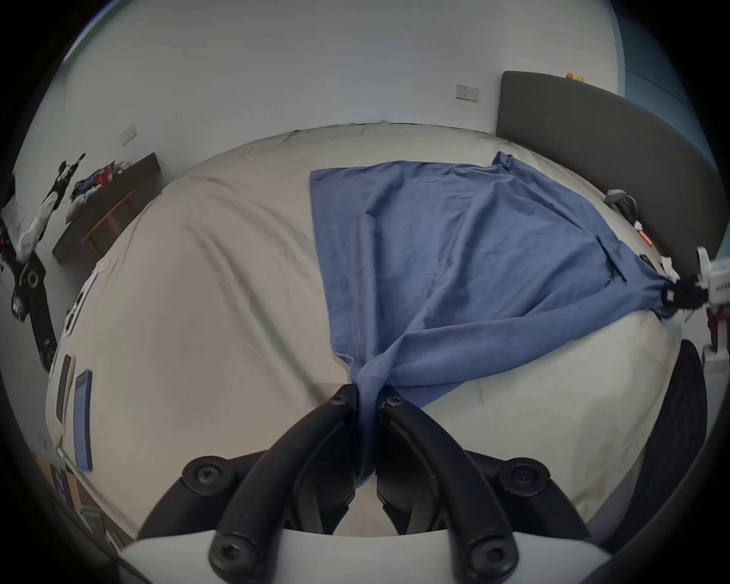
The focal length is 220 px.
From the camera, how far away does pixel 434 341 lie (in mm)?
143

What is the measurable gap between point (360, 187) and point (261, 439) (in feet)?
1.143

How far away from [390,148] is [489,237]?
469 millimetres

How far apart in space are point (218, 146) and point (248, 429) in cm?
143.9

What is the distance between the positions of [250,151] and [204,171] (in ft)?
0.738

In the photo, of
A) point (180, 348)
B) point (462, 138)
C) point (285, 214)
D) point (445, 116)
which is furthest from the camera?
point (445, 116)

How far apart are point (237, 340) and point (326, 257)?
12.0 centimetres

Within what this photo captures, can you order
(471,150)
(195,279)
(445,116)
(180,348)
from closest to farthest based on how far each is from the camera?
(180,348) < (195,279) < (471,150) < (445,116)

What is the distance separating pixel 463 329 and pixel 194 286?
290 mm

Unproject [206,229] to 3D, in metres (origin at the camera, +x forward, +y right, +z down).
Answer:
(0.300, -0.276, -0.110)

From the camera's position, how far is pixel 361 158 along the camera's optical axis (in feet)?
1.541

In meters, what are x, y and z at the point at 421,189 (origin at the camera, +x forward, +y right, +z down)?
(0.313, 0.088, -0.164)

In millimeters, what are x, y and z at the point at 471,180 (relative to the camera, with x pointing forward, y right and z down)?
(339, 199, -211)

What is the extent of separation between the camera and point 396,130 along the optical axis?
770 mm

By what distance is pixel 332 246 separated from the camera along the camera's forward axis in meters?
0.233

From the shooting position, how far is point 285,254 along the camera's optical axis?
234 millimetres

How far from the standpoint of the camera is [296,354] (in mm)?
157

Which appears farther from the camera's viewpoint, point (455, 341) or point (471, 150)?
point (471, 150)

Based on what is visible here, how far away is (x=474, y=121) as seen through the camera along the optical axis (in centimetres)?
98.6

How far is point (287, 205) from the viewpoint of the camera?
1.040 feet

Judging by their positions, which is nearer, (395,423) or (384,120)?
(395,423)

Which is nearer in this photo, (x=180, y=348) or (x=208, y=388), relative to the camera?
(x=208, y=388)

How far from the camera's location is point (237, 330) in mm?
171
